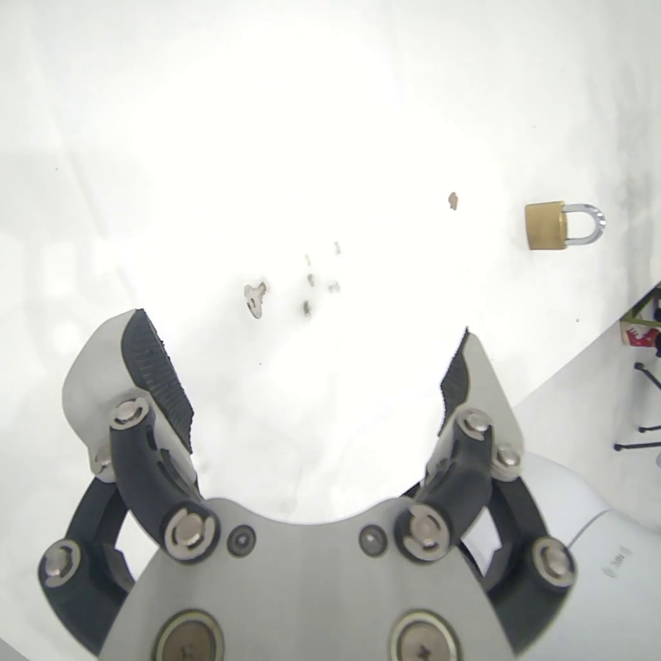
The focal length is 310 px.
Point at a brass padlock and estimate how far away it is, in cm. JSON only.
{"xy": [545, 217], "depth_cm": 28.1}
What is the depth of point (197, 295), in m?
0.18
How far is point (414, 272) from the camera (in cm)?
24.6
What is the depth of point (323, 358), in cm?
22.4
